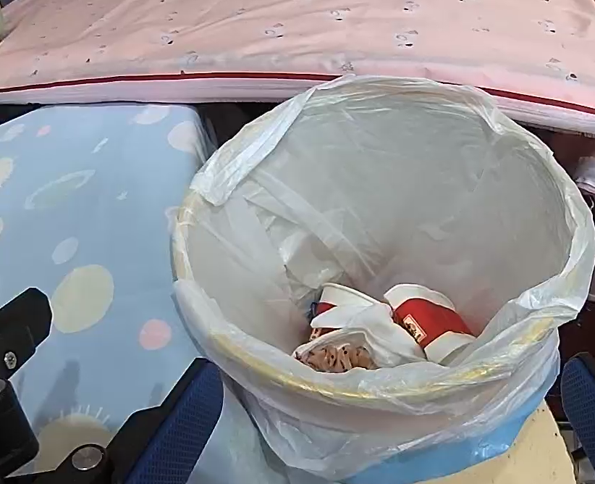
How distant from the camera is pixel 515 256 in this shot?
316 millimetres

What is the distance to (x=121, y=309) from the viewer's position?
9.94 inches

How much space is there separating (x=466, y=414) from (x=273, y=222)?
0.219 metres

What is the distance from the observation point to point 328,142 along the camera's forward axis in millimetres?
357

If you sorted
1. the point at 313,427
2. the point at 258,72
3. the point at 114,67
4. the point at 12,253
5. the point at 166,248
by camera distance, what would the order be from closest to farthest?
the point at 313,427 < the point at 166,248 < the point at 12,253 < the point at 258,72 < the point at 114,67

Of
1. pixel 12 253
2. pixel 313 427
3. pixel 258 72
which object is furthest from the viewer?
pixel 258 72

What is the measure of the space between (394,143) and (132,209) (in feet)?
0.697

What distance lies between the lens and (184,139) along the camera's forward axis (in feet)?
1.197

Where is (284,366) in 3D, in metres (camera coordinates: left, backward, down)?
(0.007, -0.198, 0.056)

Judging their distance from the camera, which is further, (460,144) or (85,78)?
(85,78)

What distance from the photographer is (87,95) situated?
16.89 inches

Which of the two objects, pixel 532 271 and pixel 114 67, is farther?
pixel 114 67

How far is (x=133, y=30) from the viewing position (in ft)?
1.528

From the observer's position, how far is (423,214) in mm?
395

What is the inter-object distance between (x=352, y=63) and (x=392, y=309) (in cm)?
21.0

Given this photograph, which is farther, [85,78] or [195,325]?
[85,78]

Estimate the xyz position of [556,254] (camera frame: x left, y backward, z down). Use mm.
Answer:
(-154, -237, 8)

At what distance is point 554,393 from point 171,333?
415 mm

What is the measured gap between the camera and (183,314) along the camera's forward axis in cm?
23.4

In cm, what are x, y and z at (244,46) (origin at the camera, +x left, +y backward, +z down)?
(5.4, -37.6, -17.3)

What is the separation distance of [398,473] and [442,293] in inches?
9.07

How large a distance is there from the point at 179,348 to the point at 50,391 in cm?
9.0

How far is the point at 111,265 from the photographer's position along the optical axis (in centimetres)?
27.8
